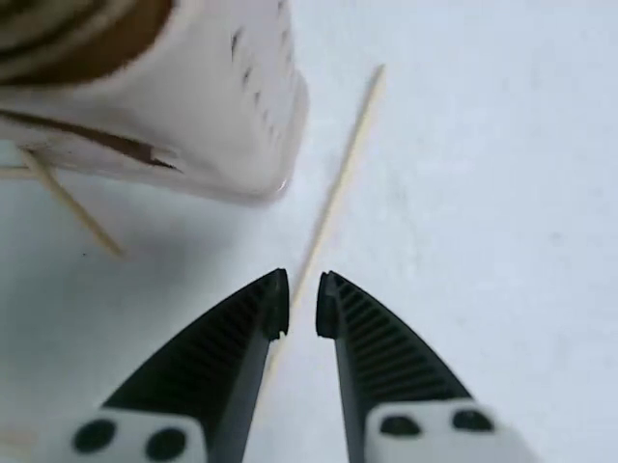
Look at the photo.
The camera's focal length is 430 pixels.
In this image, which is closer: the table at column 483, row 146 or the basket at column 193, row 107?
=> The basket.
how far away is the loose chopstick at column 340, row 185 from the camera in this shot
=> 22.0cm.
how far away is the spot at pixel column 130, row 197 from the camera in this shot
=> 22.5cm.
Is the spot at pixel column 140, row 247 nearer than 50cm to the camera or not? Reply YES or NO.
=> YES.
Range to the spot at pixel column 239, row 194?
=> 22.3cm.
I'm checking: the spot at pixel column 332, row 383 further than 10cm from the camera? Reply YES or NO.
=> YES.
